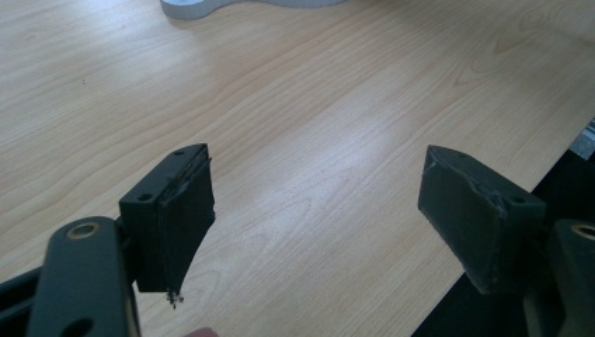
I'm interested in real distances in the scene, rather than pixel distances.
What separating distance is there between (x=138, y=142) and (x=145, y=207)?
7.29 inches

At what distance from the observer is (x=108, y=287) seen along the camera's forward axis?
55 mm

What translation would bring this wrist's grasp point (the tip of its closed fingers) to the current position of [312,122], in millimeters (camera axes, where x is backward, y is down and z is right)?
(-141, -33, 7)

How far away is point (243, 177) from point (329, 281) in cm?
9.2

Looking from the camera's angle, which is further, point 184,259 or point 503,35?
point 503,35

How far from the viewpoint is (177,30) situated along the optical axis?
302 mm

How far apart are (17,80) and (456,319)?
38.0 cm

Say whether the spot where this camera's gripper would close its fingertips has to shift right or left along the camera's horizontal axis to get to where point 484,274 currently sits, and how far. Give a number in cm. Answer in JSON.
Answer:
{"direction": "right", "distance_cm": 4.3}

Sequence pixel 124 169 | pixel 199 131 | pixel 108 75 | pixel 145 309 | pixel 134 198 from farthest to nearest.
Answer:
pixel 108 75 → pixel 199 131 → pixel 124 169 → pixel 145 309 → pixel 134 198

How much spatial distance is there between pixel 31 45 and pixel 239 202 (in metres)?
0.258

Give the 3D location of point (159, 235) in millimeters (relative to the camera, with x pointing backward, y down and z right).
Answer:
(-73, 16, -33)

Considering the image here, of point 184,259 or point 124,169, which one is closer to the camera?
point 184,259

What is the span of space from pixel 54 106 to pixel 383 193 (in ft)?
0.890

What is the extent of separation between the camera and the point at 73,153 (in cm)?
22.5

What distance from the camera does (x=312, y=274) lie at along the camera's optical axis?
18.9 cm

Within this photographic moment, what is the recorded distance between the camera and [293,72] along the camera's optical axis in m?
0.278

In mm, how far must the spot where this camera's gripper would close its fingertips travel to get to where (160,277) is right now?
60

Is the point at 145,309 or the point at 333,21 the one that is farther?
the point at 333,21

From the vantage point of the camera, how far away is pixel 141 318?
17.2 centimetres

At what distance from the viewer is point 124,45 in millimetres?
287

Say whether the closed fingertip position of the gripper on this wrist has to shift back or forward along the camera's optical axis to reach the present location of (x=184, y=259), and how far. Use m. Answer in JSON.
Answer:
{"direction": "back", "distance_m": 0.023}

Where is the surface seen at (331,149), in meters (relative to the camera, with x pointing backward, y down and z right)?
(-0.236, -0.015, 0.026)

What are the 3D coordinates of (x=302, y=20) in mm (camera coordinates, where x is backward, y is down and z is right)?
(-318, -156, 5)

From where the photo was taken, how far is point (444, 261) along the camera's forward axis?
19.6 cm

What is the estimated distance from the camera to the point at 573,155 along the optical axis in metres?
0.247

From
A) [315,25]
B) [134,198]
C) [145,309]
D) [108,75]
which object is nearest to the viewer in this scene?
[134,198]

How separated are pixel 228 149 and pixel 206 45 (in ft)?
0.406
